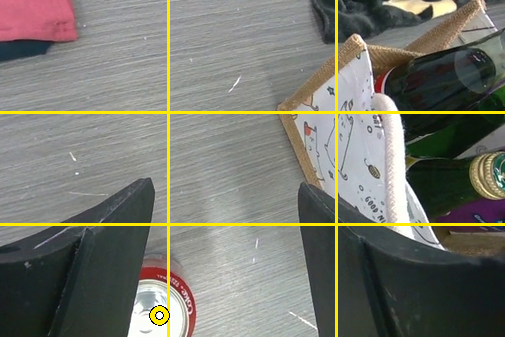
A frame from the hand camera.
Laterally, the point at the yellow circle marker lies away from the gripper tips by 4.3 cm left.
